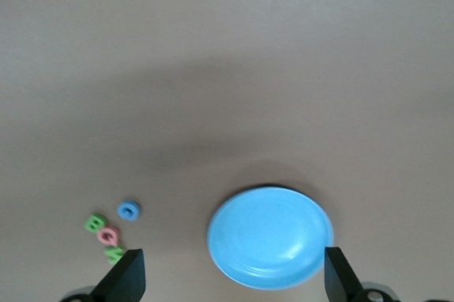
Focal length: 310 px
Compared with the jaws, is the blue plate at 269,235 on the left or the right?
right
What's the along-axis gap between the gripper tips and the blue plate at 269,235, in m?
0.327
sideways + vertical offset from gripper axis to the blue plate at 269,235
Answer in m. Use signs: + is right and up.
(0.039, -0.133)
